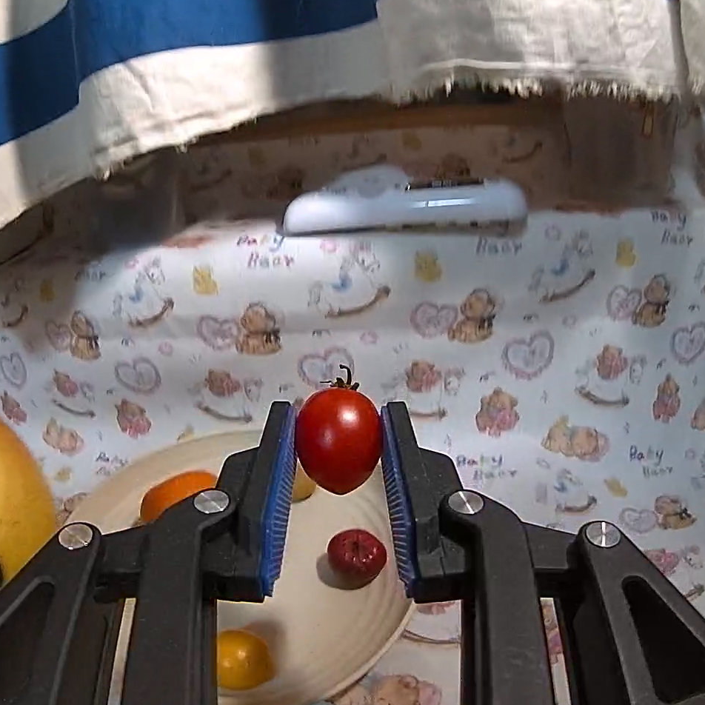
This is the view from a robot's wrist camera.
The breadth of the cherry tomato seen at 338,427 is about 2.6 cm.
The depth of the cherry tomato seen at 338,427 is 11.3 cm.
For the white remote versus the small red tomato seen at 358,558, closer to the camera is the small red tomato.
